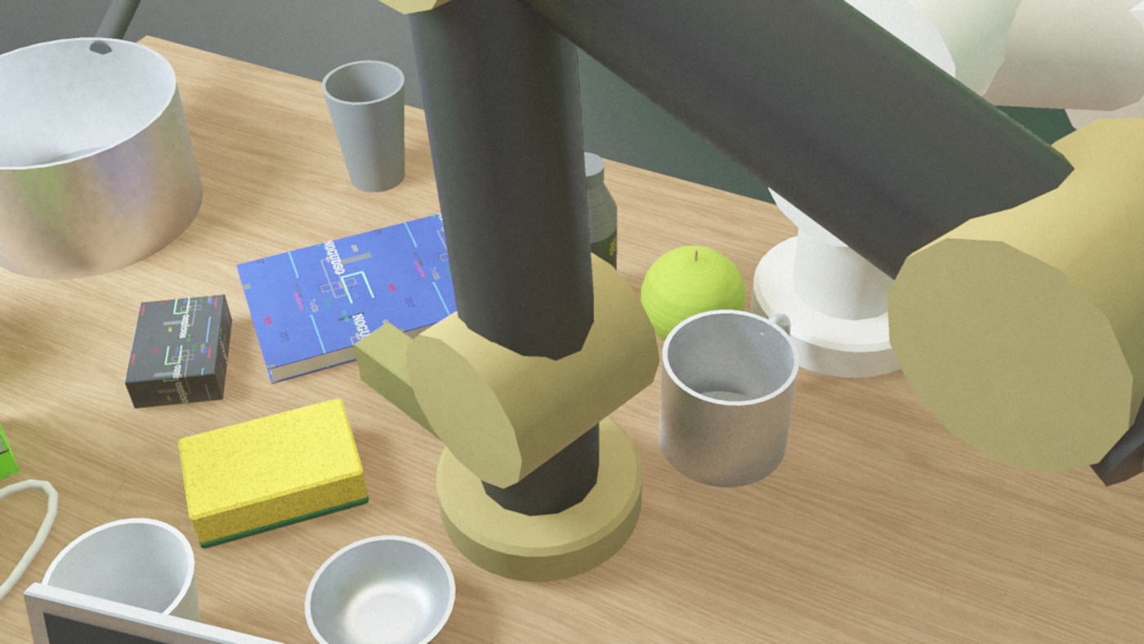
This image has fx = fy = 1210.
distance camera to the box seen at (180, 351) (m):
0.902
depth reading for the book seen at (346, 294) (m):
0.965
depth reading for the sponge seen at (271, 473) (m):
0.806
